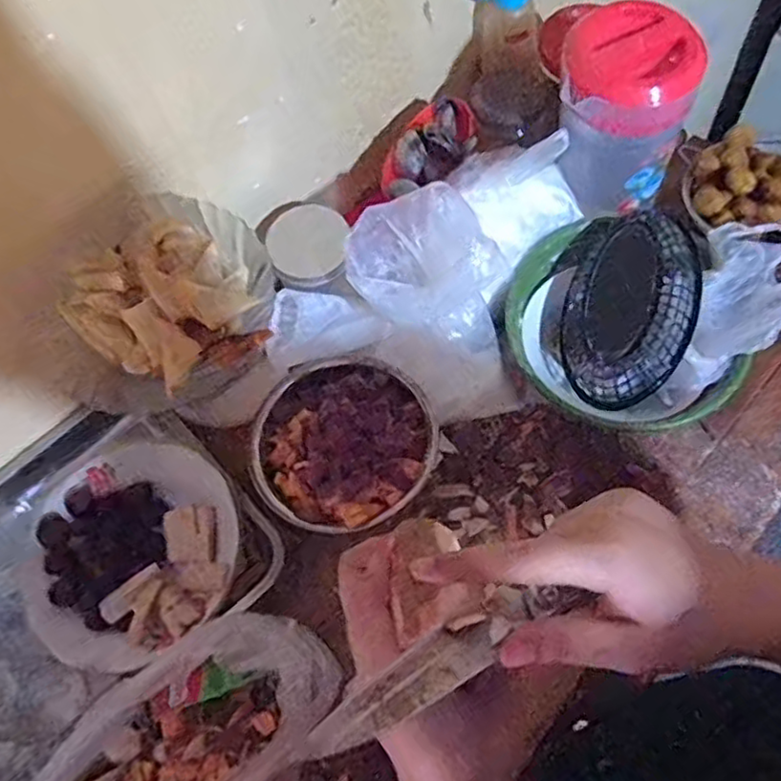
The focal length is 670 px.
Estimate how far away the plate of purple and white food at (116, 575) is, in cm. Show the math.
Endpoints: (129, 443), (128, 673)
Physical span ≈ 21.8 cm
Span in the image = √((129 − 128)² + (673 − 443)²) = 230 px
Distance = focal length × physical span ÷ span in the image = 670 × 21.8 ÷ 230 = 63.5 cm
